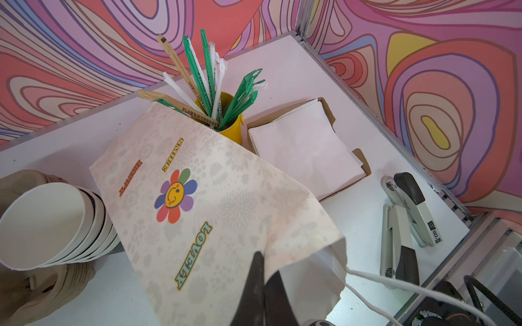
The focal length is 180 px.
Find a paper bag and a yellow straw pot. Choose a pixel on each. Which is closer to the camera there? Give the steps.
Paper bag: pixel (202, 205), depth ≈ 15.1 cm
Yellow straw pot: pixel (232, 132), depth ≈ 36.3 cm
Comparison: 15.1 < 36.3
Closer: paper bag
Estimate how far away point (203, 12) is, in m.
0.470
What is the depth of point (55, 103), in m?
0.434
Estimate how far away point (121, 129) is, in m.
0.452
